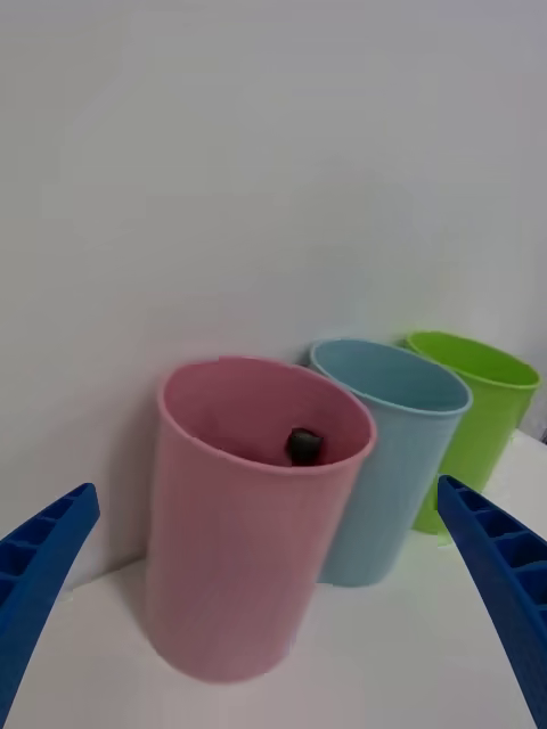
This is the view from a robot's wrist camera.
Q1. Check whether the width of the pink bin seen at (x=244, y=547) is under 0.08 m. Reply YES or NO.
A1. NO

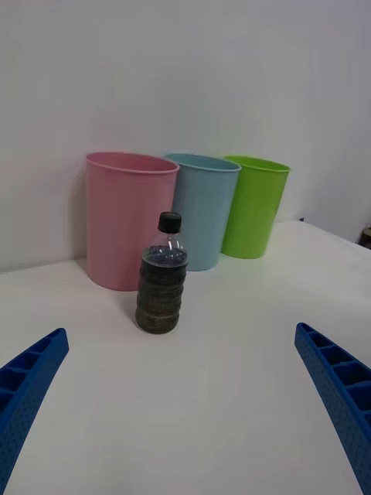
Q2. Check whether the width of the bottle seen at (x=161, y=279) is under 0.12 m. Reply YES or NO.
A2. YES

